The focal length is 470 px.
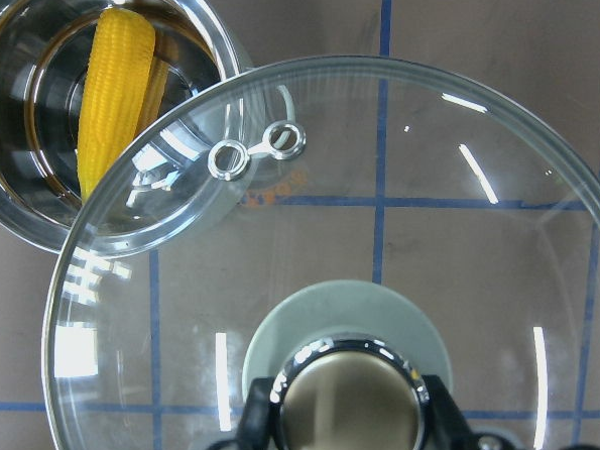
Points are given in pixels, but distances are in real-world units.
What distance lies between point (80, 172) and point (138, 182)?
24.5cm

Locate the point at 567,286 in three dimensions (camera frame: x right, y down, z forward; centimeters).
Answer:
(27.1, 6.2, 46.4)

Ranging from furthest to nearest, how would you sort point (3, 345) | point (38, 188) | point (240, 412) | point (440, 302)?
point (3, 345) > point (440, 302) > point (38, 188) > point (240, 412)

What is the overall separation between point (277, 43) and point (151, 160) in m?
0.32

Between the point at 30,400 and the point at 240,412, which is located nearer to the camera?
the point at 240,412

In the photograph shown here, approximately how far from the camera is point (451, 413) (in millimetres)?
126

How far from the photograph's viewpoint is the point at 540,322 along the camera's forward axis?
465 millimetres

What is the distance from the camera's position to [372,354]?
13.2cm

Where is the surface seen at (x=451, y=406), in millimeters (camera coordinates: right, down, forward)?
(43, 51, 130)

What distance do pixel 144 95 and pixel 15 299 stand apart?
0.28 metres

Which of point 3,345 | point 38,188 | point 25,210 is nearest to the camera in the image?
point 25,210

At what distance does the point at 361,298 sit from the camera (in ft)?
0.51

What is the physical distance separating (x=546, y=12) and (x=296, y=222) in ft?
1.13

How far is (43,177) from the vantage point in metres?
0.44

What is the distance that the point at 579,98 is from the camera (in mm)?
473

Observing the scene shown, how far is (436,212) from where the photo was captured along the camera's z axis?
1.572 ft

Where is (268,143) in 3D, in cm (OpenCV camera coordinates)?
(-1.5, -3.9, 22.7)

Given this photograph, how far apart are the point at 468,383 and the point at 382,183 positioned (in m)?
0.24

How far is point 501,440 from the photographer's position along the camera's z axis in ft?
0.36

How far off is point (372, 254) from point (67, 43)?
1.137 ft

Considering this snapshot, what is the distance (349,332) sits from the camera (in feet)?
0.46

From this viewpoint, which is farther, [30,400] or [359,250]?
[30,400]

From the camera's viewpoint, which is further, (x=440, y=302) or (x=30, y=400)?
(x=30, y=400)
